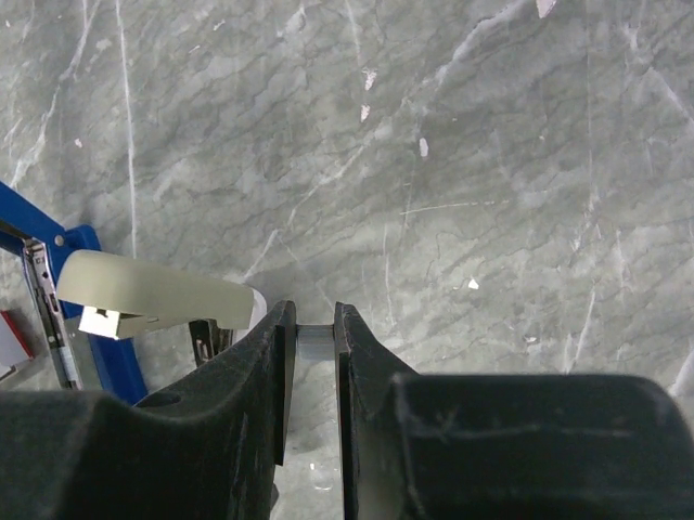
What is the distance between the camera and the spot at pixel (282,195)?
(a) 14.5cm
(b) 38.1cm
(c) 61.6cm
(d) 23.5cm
(d) 23.5cm
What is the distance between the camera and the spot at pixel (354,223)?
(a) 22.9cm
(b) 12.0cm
(a) 22.9cm
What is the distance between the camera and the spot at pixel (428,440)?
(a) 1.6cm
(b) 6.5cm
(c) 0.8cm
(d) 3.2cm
(d) 3.2cm
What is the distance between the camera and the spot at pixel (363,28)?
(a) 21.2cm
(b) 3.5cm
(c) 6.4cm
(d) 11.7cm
(a) 21.2cm
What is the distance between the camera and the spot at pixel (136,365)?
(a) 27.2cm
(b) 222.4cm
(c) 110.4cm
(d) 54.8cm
(a) 27.2cm
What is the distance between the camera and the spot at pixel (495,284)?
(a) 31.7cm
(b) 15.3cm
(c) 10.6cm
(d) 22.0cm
(d) 22.0cm
